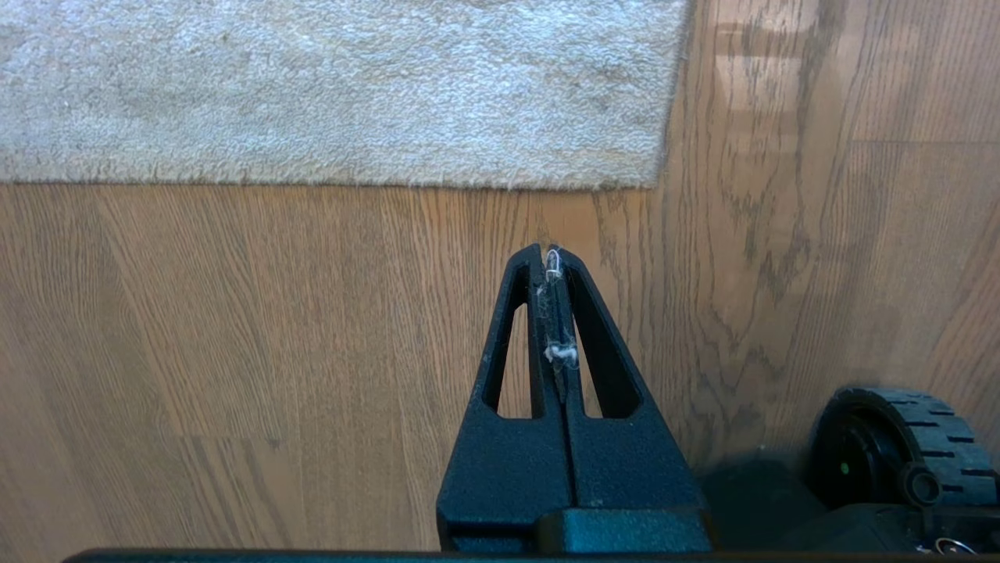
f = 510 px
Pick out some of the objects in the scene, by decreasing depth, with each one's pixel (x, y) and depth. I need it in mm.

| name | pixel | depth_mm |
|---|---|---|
| black rubber wheel | [869, 445] | 427 |
| beige rug | [552, 94] | 378 |

